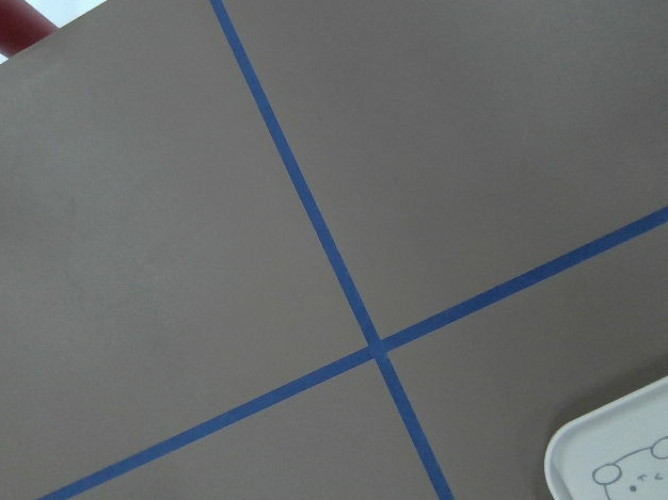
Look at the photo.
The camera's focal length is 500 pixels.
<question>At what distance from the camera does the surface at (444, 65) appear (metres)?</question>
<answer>0.396 metres.</answer>
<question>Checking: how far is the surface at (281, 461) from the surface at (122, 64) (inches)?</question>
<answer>Close to 14.7 inches.</answer>
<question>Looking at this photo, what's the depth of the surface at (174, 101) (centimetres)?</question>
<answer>It's about 43.8 centimetres away.</answer>
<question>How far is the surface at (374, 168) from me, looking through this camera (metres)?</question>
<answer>Around 0.394 metres.</answer>
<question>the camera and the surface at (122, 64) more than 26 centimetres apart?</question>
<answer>Yes.</answer>
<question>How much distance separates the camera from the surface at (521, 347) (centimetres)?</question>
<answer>Roughly 35.2 centimetres.</answer>
